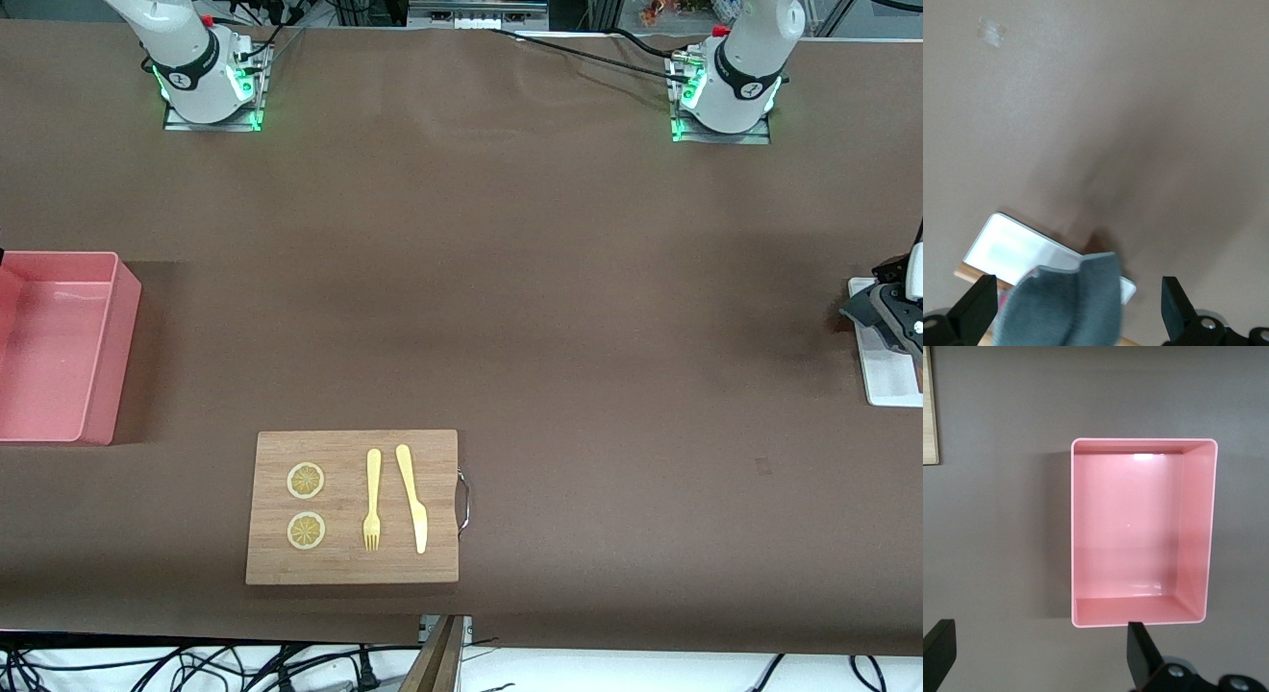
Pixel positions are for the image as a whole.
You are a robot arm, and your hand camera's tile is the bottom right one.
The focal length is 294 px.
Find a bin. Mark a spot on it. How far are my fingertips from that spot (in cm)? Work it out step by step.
Where the fingertips would meet: at (1044, 627), depth ≈ 16.4 cm
Bin: at (1198, 534), depth ≈ 53.7 cm
Ahead = object depth - fingertip depth = 53.7 - 16.4 = 37.3 cm
Right of the fingertips ≈ 25.9 cm
Down from the fingertips ≈ -3.5 cm
Distance = √(ahead² + right² + down²) = √(37.3² + 25.9² + (-3.5)²) = 45.5 cm
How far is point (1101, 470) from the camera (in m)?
0.57
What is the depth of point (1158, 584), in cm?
61.2
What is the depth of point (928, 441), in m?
0.53
